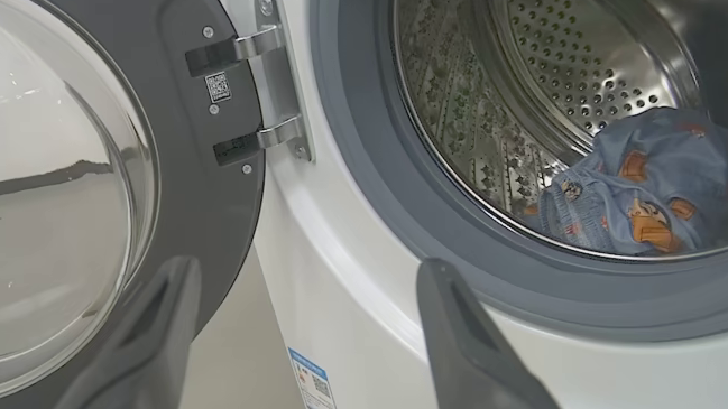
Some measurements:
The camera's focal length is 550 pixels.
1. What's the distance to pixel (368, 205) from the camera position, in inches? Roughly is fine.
17 inches
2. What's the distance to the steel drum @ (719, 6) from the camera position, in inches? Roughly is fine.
19 inches
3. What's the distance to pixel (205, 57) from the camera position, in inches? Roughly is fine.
15 inches
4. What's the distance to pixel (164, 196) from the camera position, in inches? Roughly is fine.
16 inches
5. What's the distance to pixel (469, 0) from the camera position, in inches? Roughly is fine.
24 inches
